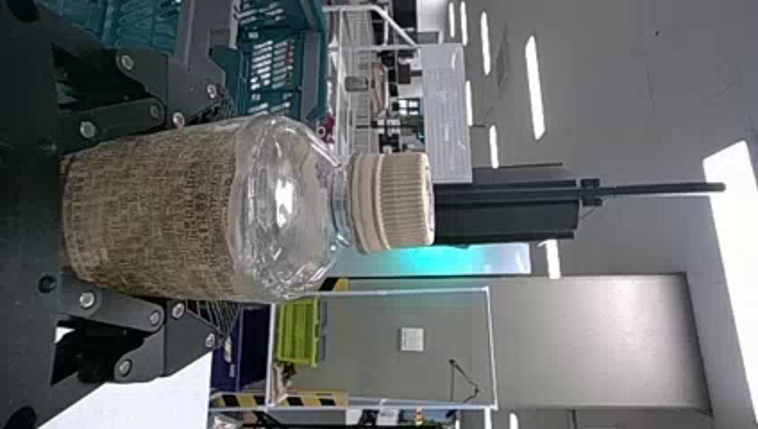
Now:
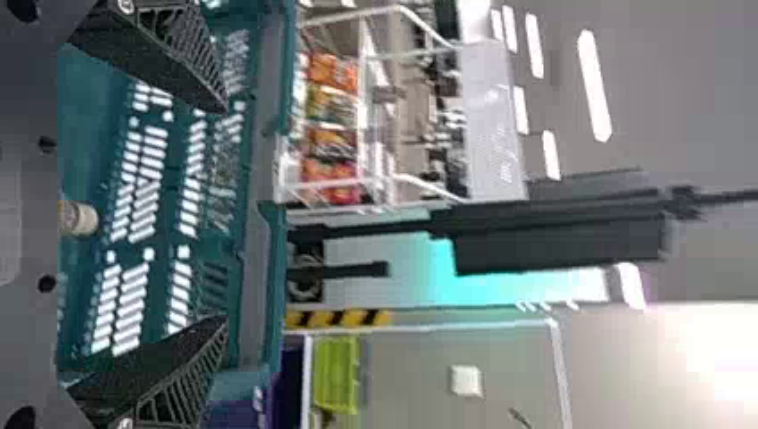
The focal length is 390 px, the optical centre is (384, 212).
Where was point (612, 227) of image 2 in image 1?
[537, 209]
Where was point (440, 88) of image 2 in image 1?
[395, 74]
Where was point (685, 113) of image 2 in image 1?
[605, 119]
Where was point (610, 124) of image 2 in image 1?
[544, 122]
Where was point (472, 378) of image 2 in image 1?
[417, 337]
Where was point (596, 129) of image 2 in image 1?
[533, 126]
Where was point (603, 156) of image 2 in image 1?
[538, 151]
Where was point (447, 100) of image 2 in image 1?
[400, 88]
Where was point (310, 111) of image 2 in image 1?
hidden
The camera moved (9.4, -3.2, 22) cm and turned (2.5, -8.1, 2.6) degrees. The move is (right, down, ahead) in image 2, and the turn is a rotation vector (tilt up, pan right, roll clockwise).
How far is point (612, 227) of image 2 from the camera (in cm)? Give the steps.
Match in image 1: (537, 209)
Lens distortion: small
With the camera's turn undone = (537, 209) rotated by (-2.5, 8.1, -2.6) degrees = (605, 218)
Shift in y = 218 - 227 = -9 px, too small to triangulate
Depth by eye ≈ 130.0 cm
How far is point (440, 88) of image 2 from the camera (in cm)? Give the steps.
Match in image 1: (395, 74)
Lens distortion: small
With the camera's turn undone = (395, 74) rotated by (-2.5, 8.1, -2.6) degrees = (444, 90)
Shift in x = 444 - 440 = 4 px, too small to triangulate
Depth by eye ≈ 810.9 cm
